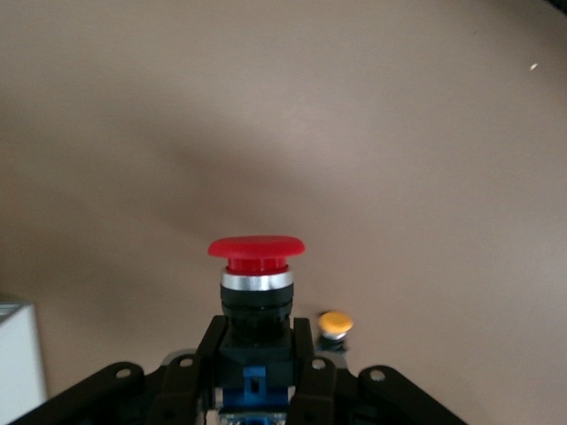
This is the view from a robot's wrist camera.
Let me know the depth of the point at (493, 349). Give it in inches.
The point at (493, 349) sits about 19 in away.
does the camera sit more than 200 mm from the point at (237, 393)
no
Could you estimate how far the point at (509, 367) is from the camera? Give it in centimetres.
Somewhere near 49 cm.
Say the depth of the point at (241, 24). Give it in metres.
It's about 0.36 m away.
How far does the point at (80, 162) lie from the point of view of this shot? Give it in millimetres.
I'd say 390 mm.
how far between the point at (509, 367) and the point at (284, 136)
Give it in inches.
It comes to 18 in.
